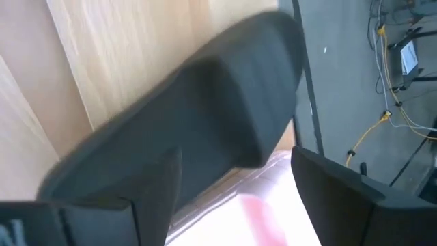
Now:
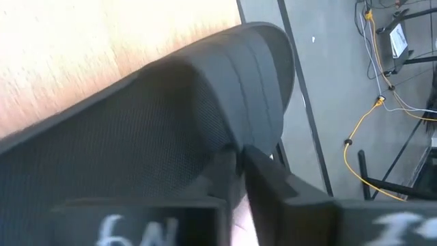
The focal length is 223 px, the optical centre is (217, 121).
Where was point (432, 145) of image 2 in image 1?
[435, 165]
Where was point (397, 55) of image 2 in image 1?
[406, 72]
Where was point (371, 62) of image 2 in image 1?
[380, 77]
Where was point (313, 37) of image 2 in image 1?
[325, 48]
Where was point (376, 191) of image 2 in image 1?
hidden
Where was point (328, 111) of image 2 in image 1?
[334, 120]
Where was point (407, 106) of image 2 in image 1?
[413, 124]
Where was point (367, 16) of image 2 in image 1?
[380, 32]
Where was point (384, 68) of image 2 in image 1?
[393, 84]
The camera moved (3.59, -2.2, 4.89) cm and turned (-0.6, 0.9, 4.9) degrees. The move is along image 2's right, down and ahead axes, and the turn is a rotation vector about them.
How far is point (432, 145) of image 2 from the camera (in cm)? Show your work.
Same point in image 1: (435, 165)
Lens distortion: small
With the camera's turn undone = (435, 165) rotated by (0.6, -0.9, -4.9) degrees = (431, 144)
Shift in x = 431 − 432 = -1 px, too small to triangulate
Estimated depth ≈ 353.6 cm
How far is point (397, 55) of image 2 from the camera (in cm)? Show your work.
Same point in image 1: (406, 72)
Lens distortion: small
With the camera's turn undone = (406, 72) rotated by (0.6, -0.9, -4.9) degrees = (396, 55)
Shift in x = 396 − 397 = -1 px, too small to triangulate
Estimated depth ≈ 230.2 cm
